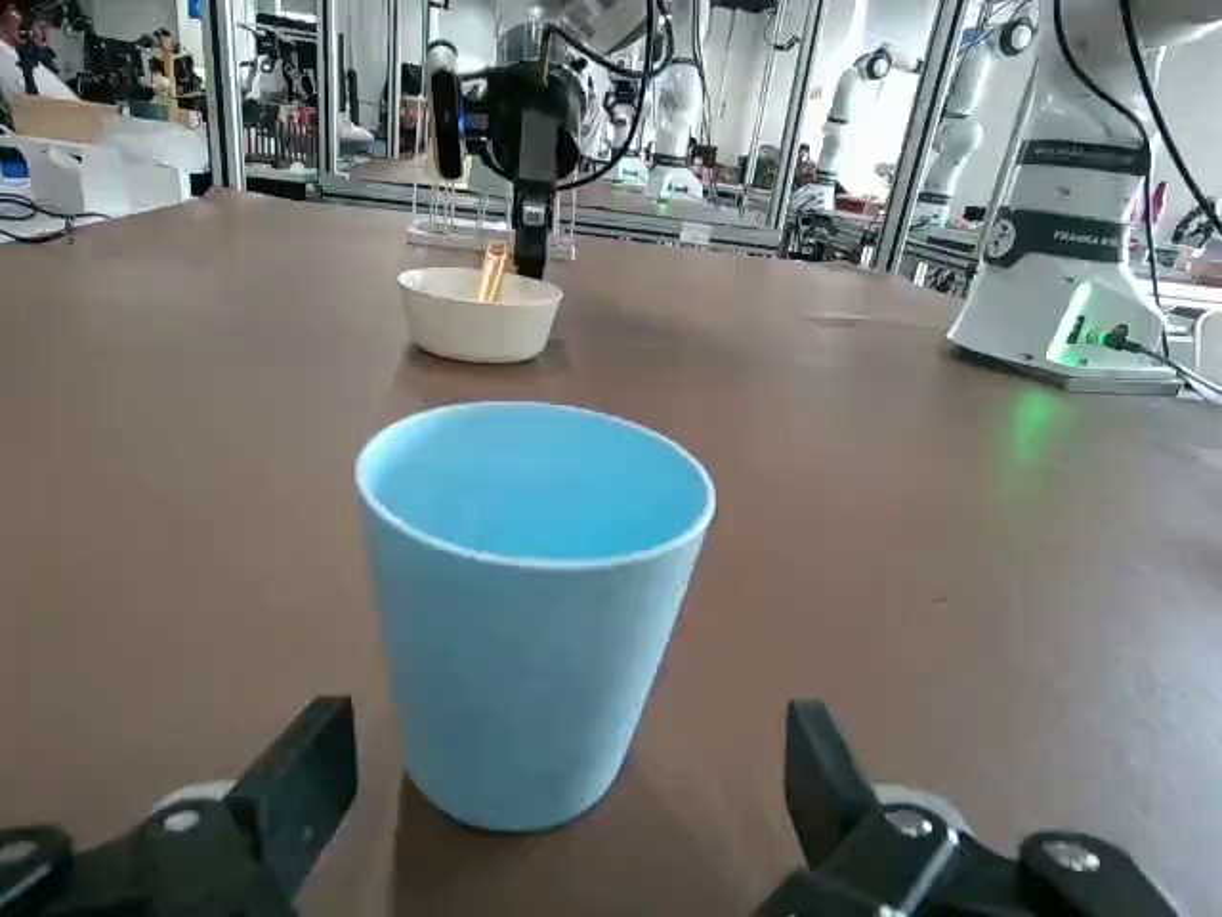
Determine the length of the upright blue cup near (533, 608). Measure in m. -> 0.101
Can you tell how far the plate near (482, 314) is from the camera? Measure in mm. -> 496
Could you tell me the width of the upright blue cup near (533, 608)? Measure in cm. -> 6.3
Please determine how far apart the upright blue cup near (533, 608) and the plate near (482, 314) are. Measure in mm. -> 393
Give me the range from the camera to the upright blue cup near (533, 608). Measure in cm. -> 13.2
